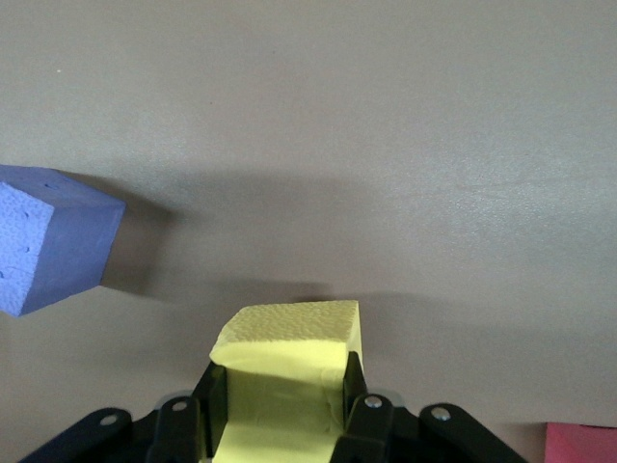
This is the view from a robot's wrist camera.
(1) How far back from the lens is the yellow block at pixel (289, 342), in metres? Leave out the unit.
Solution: 0.134
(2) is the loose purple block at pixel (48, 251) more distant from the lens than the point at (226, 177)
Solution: No
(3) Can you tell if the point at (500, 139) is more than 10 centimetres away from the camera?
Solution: Yes
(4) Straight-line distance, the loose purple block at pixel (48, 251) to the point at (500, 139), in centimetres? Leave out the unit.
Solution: 24.6
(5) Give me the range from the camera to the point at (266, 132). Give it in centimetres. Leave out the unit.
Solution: 22.1
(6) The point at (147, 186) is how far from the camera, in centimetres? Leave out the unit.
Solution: 23.3
